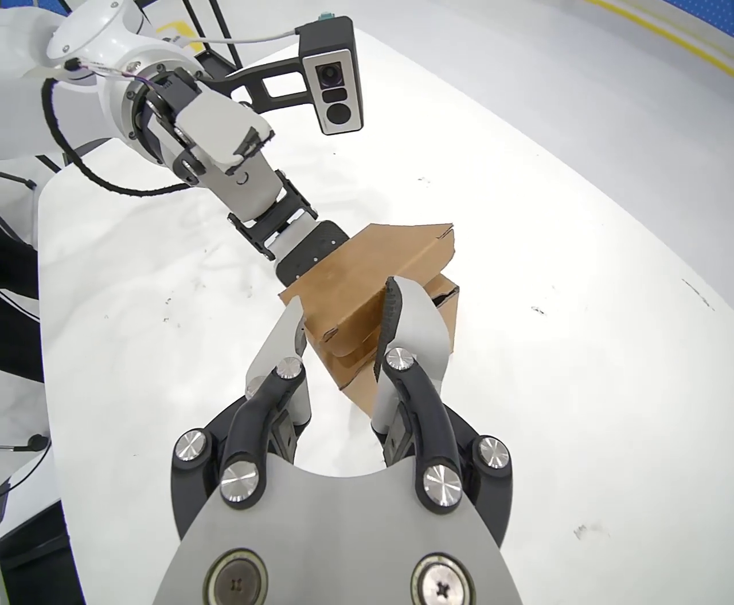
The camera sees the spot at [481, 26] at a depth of 160.0cm.
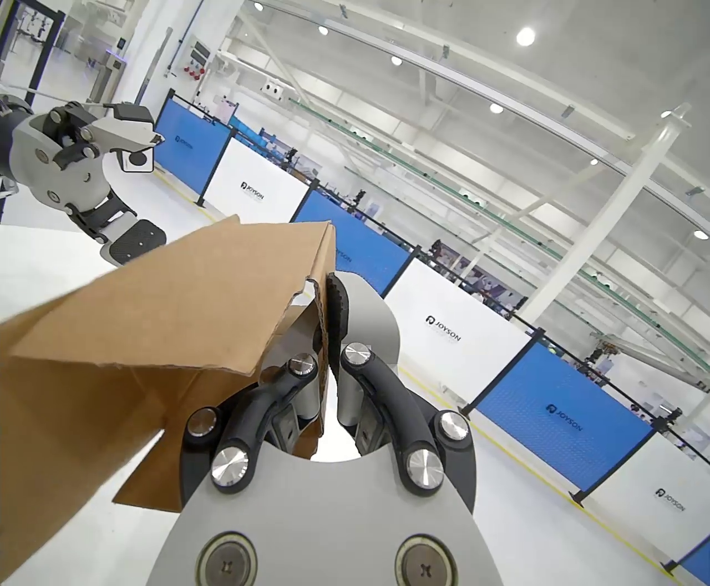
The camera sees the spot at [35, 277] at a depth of 40.9cm.
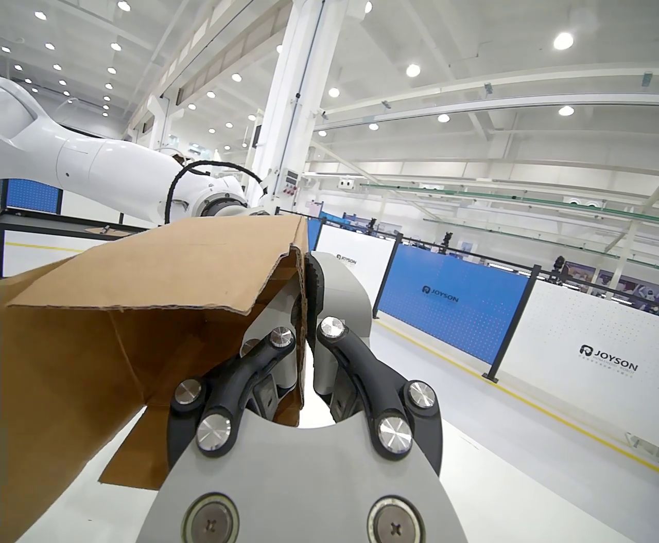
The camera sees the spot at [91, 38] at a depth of 398.2cm.
